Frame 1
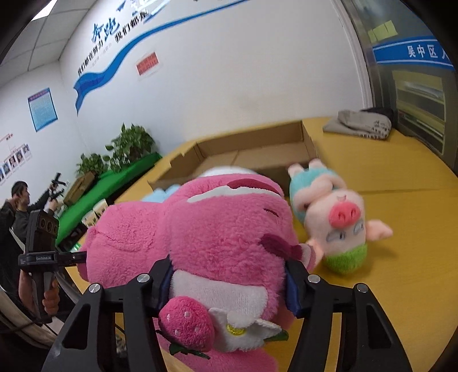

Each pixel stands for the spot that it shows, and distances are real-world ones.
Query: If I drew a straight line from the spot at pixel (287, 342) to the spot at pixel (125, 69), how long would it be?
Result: 1.914 m
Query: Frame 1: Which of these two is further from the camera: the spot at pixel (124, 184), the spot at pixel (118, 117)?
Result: the spot at pixel (118, 117)
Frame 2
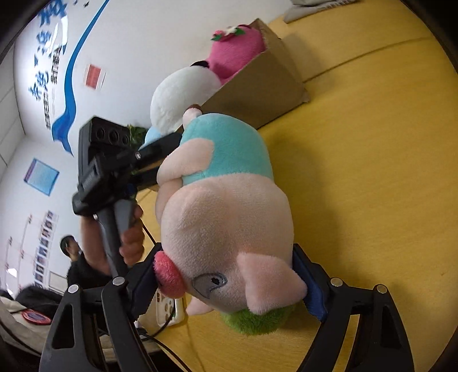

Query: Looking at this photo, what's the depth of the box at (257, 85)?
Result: 0.173 m
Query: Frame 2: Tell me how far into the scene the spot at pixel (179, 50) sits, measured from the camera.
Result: 0.744 m
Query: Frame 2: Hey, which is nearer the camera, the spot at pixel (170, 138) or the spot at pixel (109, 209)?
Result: the spot at pixel (170, 138)
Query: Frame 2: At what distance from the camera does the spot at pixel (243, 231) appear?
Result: 0.085 m
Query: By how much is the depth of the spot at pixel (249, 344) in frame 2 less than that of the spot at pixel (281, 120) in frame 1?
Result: 0.894 m
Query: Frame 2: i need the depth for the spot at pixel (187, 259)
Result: 0.081 m
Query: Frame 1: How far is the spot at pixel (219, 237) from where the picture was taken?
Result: 0.094 m
